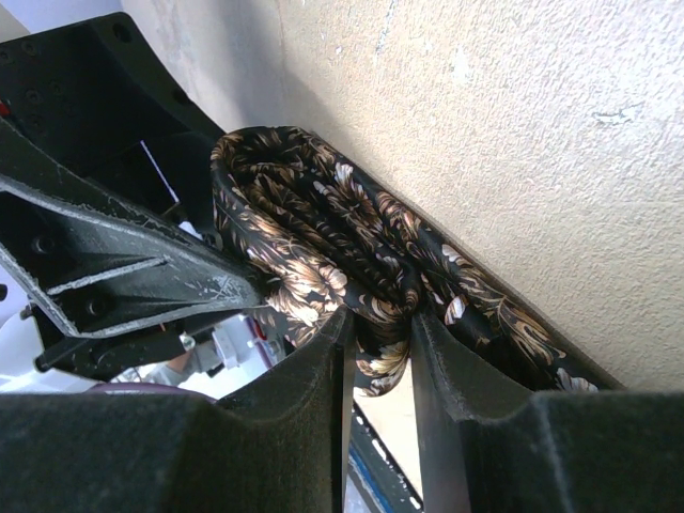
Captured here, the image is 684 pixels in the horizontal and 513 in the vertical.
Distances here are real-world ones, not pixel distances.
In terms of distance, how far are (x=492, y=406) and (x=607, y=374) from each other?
0.129 ft

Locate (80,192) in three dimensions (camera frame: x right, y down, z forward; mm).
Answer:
(-85, -21, 161)

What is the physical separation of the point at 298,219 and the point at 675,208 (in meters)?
0.11

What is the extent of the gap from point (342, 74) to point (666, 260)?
0.341ft

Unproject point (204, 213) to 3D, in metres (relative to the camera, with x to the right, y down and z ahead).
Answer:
(-0.063, -0.020, 0.221)

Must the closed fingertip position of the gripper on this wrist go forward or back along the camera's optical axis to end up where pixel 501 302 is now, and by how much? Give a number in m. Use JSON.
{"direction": "back", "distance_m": 0.042}

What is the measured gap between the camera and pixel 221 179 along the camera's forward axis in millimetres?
159

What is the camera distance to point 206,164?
0.20 metres

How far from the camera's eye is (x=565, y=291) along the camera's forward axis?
0.303 feet

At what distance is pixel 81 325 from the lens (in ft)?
0.62

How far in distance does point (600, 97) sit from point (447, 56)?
1.48 inches

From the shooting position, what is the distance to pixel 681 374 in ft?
0.24

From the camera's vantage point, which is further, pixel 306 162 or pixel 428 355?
pixel 306 162

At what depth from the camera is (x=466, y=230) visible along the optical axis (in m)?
0.12

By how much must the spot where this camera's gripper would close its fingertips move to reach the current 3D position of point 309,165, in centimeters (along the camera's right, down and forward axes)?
(-2.5, -5.1, 2.1)

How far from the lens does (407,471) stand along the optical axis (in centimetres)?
25.0

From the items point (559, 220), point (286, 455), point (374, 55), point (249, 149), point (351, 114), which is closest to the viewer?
point (286, 455)

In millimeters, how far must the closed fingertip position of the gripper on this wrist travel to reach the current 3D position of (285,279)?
33

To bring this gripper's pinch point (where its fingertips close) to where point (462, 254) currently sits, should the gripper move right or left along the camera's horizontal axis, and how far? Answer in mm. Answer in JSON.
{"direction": "right", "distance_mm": 19}

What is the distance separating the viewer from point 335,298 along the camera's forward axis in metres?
0.14

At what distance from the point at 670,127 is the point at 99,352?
14.67 inches

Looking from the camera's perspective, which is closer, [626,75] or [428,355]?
[626,75]

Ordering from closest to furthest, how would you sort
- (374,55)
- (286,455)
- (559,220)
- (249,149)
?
(286,455)
(559,220)
(374,55)
(249,149)

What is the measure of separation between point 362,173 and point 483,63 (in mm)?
66

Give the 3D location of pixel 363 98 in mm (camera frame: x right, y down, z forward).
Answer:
(7, -46, 135)

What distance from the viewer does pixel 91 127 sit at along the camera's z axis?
20.0 centimetres

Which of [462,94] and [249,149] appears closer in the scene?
[462,94]
